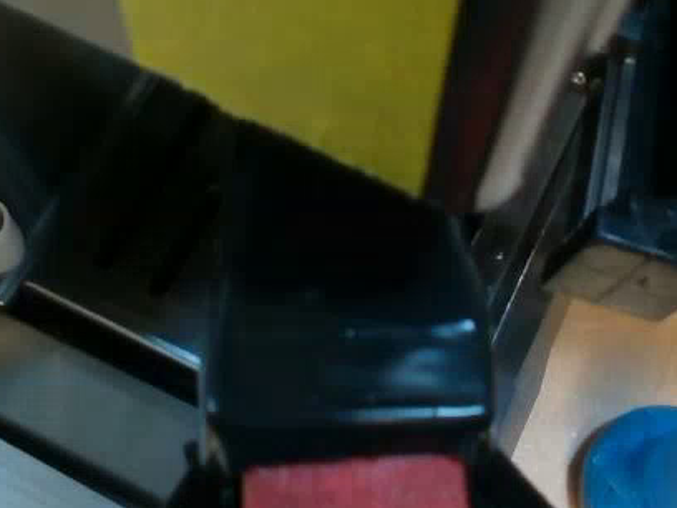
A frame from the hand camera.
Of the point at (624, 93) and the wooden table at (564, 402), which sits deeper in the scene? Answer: the wooden table at (564, 402)
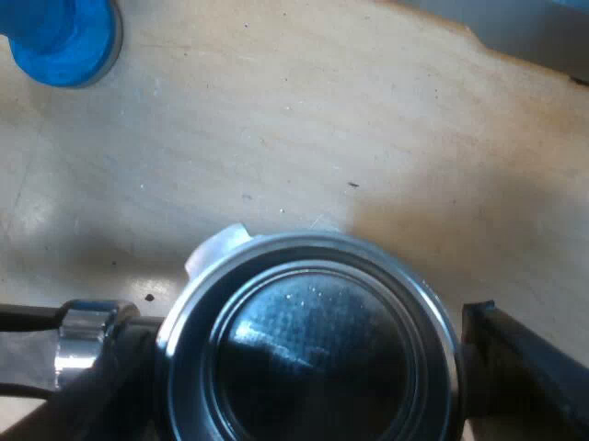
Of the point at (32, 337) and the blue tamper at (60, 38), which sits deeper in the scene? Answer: the blue tamper at (60, 38)
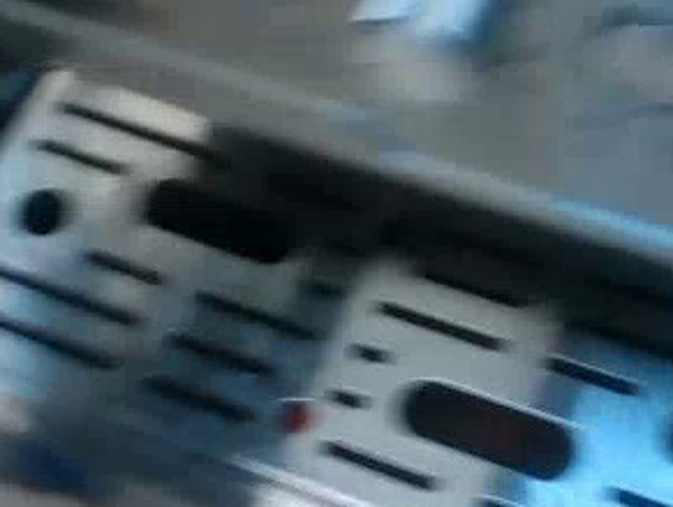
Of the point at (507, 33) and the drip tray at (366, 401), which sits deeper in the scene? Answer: the drip tray at (366, 401)
